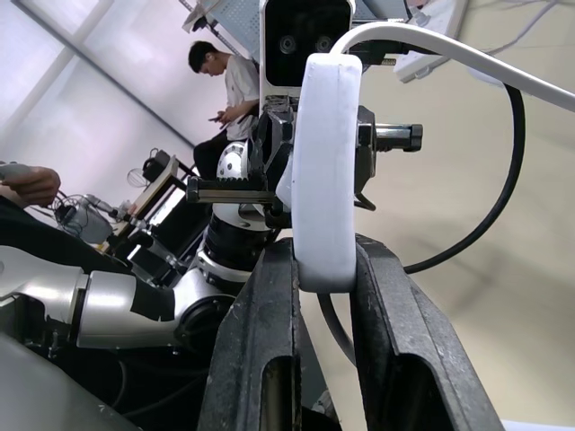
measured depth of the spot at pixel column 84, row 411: 26.5 cm.
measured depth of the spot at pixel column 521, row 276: 24.3 cm.
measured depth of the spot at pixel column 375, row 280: 7.1 cm.
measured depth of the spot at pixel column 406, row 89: 56.5 cm.
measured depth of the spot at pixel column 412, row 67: 55.7 cm.
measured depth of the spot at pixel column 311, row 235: 7.9 cm.
